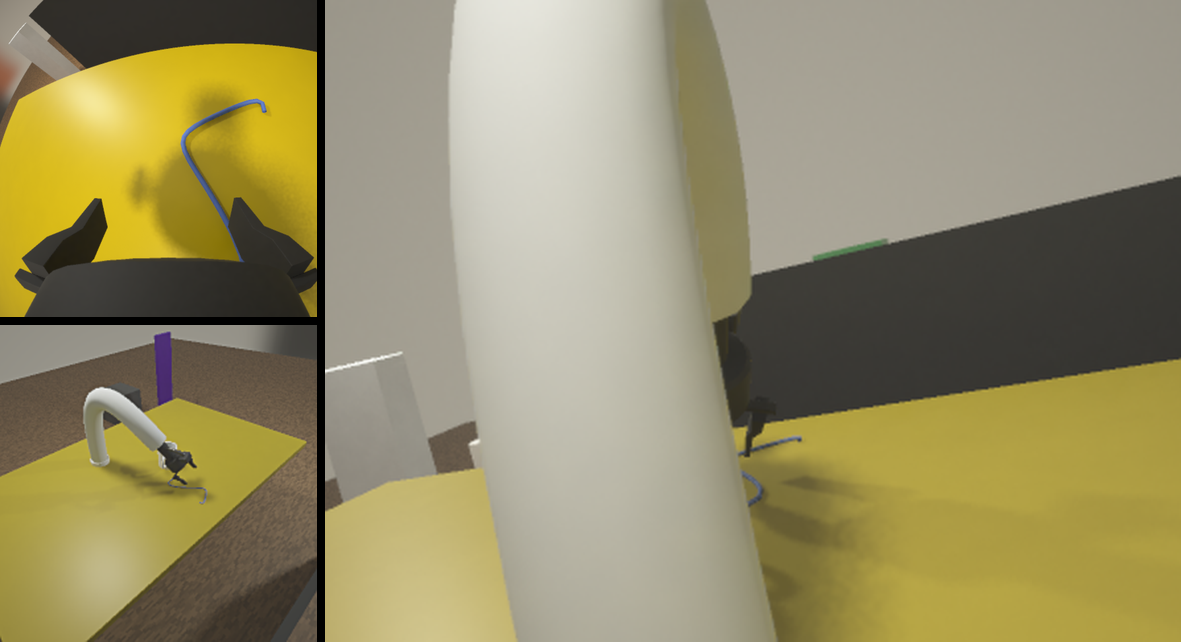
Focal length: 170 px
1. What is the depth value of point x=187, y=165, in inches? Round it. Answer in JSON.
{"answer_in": 6}
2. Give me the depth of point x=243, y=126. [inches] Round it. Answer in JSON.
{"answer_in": 6}
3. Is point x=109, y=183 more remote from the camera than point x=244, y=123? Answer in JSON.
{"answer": true}
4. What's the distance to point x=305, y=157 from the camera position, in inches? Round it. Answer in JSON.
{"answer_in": 4}
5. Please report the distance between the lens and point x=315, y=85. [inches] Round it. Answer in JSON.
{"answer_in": 5}
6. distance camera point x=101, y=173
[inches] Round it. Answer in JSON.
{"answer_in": 7}
